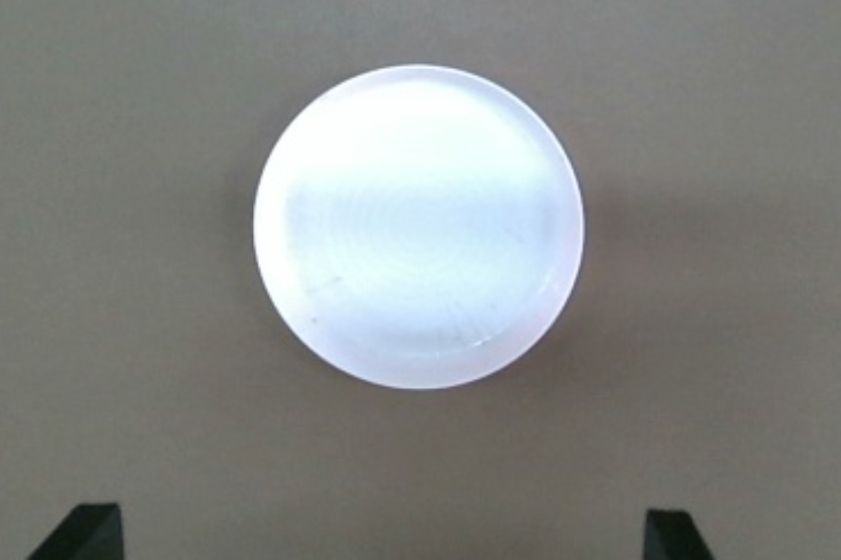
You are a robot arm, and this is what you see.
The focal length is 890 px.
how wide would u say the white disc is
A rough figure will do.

19 centimetres

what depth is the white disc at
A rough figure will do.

51 centimetres

